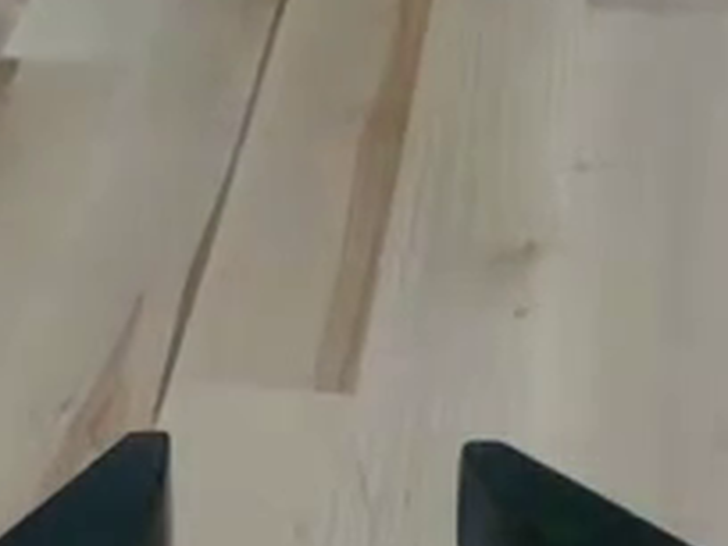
Relative to the camera, the point at column 176, row 176 sits at a depth of 0.317 meters.
The depth of the point at column 637, row 301 is 0.278 meters.
The estimated depth of the point at column 226, row 158 from the camera is 0.321 meters.
The distance between the lens and the point at column 405, row 190 is 0.307 meters.
The actual distance between the point at column 176, row 176 and the point at column 405, row 190 is close to 0.063 meters.
Straight-line distance, the point at column 637, row 301 to the point at column 226, row 158: 0.116 meters.
